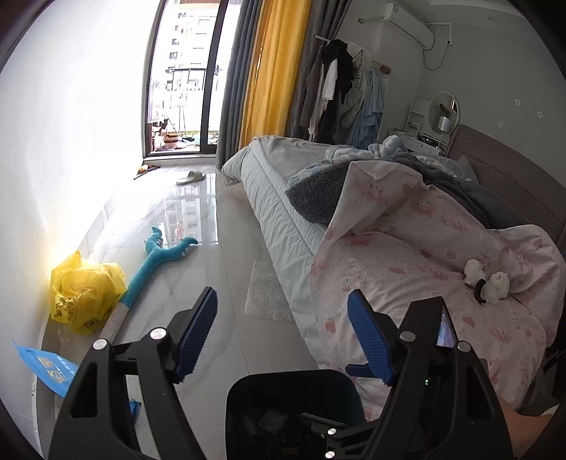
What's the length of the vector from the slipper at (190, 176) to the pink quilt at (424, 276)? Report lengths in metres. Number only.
1.66
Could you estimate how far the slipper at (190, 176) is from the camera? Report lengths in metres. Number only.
1.56
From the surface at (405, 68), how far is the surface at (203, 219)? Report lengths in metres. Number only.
2.77
